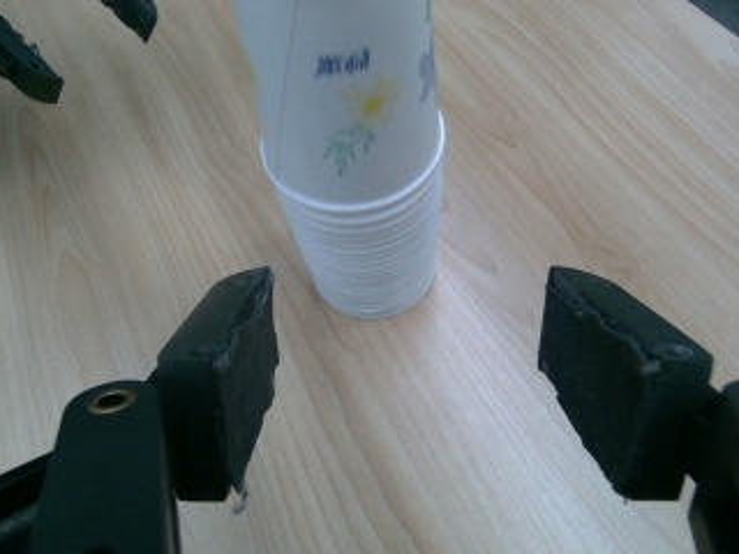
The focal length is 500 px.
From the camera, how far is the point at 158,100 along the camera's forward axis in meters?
0.370

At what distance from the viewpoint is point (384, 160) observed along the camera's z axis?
6.68 inches

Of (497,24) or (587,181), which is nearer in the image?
(587,181)

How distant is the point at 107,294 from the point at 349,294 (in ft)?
0.510

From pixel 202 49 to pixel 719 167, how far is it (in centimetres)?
37.1

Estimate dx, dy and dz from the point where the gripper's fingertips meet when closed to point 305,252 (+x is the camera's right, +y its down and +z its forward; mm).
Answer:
(-38, -18, 125)

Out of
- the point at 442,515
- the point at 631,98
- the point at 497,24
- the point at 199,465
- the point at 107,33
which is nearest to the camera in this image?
the point at 199,465

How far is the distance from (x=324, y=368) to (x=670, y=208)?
22.1 cm

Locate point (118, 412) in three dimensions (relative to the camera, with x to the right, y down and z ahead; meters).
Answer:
(-0.032, 0.017, 0.064)

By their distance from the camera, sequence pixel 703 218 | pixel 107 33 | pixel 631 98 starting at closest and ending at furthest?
1. pixel 703 218
2. pixel 631 98
3. pixel 107 33

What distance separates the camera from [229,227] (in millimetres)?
315

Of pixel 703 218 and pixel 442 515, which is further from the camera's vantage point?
pixel 703 218

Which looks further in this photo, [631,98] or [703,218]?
[631,98]

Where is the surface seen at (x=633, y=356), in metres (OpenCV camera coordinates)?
(0.037, 0.011, 0.071)

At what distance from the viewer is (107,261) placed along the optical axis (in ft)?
1.023

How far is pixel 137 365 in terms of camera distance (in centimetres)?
27.9

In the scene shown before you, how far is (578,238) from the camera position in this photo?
0.953 feet

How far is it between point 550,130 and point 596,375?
28.3 cm

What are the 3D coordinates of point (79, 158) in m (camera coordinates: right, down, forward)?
(-0.205, -0.084, 0.352)

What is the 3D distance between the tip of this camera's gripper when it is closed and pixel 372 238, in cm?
9.4

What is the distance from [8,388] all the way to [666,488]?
32.4cm

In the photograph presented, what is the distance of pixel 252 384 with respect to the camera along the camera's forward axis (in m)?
0.081

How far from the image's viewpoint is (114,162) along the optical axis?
1.140 feet

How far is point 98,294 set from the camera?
0.302 meters

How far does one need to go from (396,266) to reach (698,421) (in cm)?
16.7

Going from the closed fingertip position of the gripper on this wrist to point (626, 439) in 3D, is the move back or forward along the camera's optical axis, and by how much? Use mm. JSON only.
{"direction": "back", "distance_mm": 40}

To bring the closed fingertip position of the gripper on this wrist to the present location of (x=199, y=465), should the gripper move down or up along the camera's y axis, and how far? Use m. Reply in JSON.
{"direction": "down", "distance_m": 0.020}
